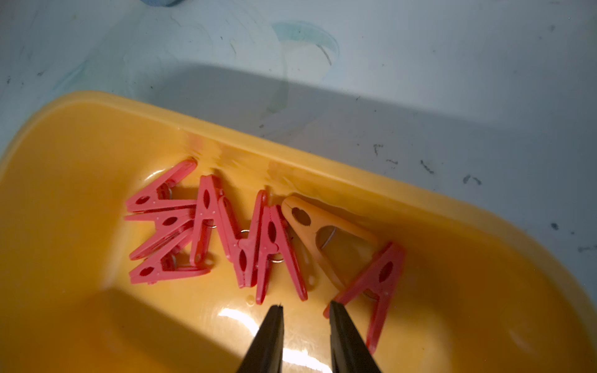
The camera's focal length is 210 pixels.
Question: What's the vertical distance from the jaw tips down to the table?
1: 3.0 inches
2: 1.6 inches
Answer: 2: 1.6 inches

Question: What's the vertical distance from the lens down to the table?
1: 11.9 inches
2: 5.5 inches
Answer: 2: 5.5 inches

